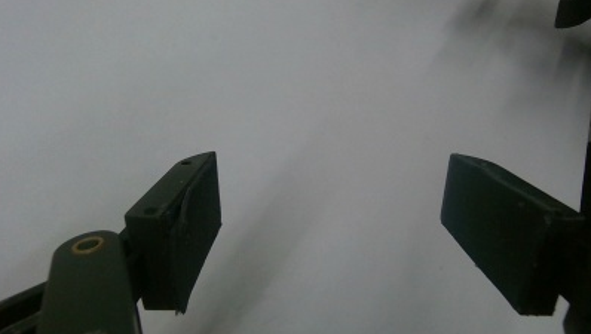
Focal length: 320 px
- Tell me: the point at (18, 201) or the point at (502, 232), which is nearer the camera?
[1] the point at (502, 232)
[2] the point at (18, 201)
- [1] the point at (502, 232)
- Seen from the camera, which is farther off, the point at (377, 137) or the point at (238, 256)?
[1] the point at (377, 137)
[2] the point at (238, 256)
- [1] the point at (377, 137)
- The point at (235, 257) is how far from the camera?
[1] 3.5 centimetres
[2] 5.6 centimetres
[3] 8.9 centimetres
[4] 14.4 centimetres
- [4] 14.4 centimetres
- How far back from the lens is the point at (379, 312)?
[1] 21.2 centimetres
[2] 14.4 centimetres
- [2] 14.4 centimetres
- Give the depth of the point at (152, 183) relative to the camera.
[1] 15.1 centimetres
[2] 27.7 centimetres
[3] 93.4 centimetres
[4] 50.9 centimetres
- [1] 15.1 centimetres
